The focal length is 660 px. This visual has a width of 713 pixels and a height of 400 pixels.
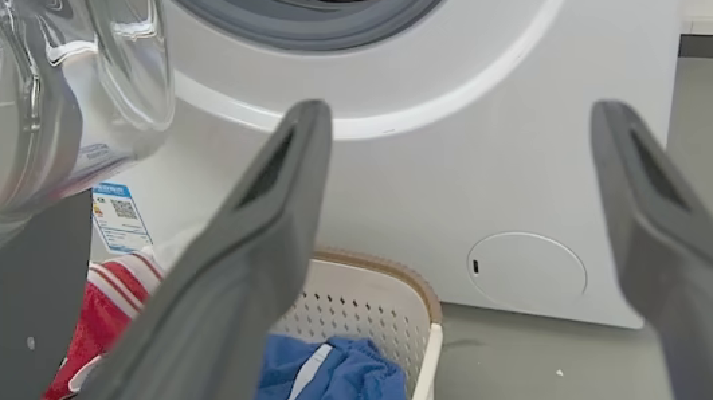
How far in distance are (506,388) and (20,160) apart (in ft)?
1.640

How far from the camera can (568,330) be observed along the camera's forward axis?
2.284 feet

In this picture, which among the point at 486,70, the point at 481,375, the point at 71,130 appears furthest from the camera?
the point at 481,375

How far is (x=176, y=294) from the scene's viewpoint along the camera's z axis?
0.081 metres

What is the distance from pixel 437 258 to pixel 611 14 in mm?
313

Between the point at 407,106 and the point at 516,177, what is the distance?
0.369 ft

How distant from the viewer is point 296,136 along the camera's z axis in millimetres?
105

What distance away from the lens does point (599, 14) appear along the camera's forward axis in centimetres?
43.7

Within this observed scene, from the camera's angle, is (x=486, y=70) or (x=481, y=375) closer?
(x=486, y=70)

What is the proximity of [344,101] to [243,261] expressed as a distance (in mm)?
515

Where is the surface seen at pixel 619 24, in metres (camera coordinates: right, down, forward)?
(0.185, -0.123, 0.437)

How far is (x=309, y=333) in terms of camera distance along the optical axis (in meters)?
0.687

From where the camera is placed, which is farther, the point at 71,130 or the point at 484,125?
the point at 484,125

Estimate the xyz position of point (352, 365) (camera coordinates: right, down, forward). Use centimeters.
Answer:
(-0.1, 14.1, 61.4)

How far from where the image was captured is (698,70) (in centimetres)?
99.6

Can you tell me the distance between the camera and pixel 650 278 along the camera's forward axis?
83 mm

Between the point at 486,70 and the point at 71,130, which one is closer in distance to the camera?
the point at 71,130

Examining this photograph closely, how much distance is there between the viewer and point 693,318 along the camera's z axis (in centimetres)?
7.3

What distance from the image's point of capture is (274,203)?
0.093m

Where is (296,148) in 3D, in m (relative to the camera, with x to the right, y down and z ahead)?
(-0.009, -0.008, 0.103)

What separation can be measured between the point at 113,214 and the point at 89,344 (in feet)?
0.812

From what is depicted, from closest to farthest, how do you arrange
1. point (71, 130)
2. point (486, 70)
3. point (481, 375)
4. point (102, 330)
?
point (71, 130) → point (486, 70) → point (102, 330) → point (481, 375)

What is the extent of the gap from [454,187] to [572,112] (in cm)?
13.7
